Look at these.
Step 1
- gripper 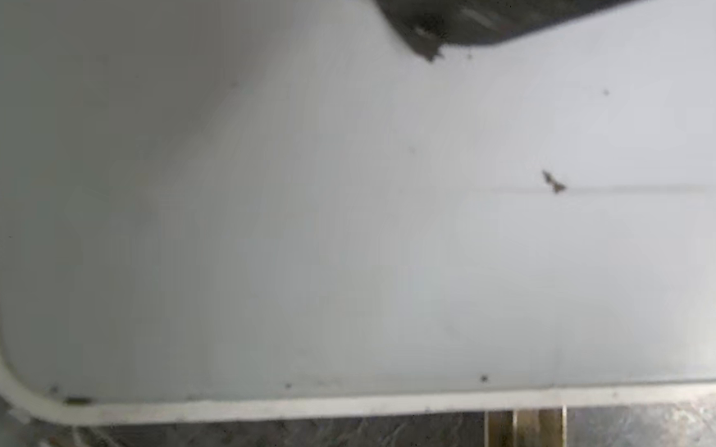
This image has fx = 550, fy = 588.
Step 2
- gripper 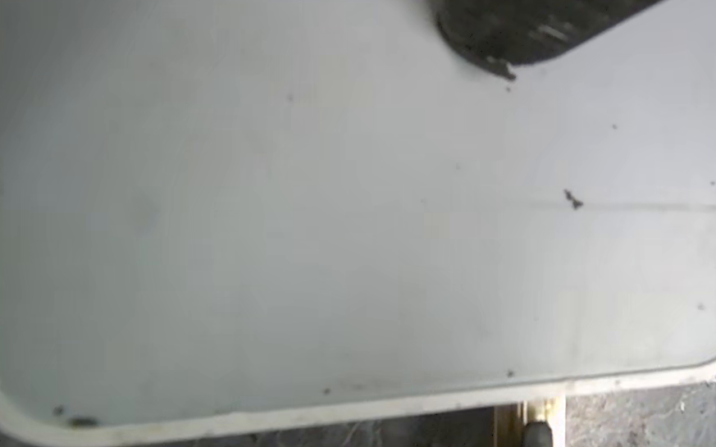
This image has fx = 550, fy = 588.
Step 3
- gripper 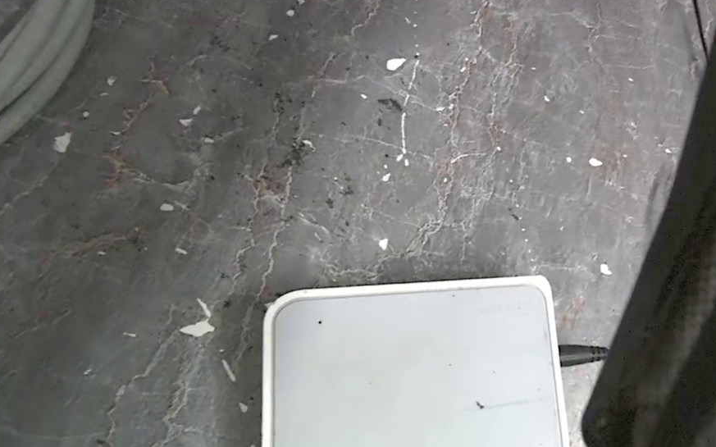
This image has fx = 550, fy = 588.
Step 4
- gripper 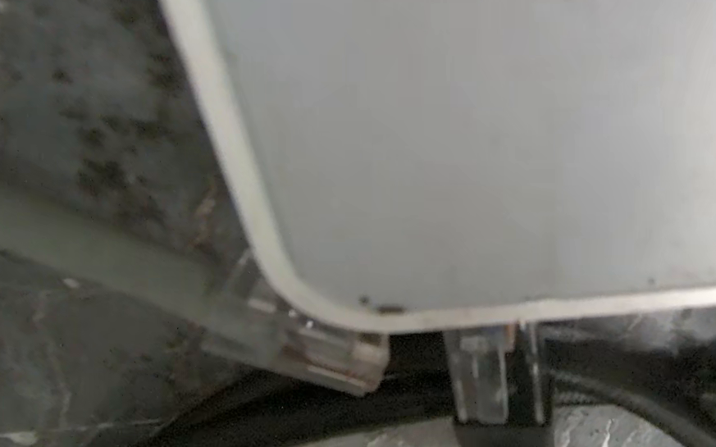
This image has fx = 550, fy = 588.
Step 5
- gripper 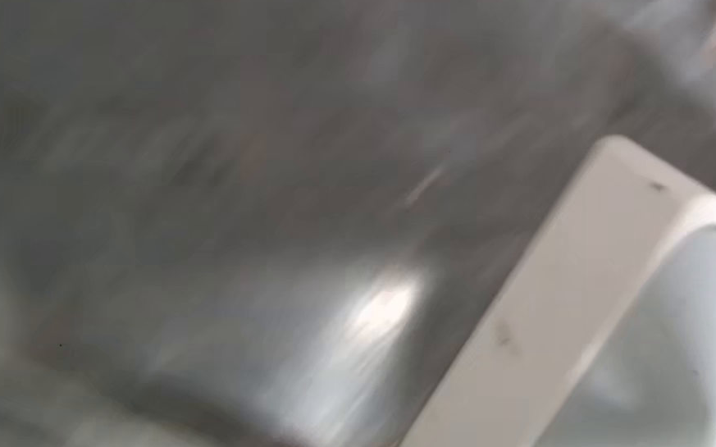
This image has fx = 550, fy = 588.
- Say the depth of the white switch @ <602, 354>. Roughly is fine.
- approximately 7 cm
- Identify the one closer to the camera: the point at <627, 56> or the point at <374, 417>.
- the point at <627, 56>
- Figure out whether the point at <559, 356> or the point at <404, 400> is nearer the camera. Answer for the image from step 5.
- the point at <559, 356>
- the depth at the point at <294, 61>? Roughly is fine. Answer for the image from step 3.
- approximately 25 cm
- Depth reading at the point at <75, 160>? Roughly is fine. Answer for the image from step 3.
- approximately 23 cm
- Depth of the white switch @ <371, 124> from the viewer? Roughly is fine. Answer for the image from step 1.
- approximately 7 cm
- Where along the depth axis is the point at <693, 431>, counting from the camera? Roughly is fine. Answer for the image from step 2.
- approximately 10 cm
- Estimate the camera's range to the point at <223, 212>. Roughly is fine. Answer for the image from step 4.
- approximately 8 cm
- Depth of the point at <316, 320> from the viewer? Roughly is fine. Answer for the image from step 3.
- approximately 20 cm
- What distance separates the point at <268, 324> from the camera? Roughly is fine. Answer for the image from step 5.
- approximately 8 cm
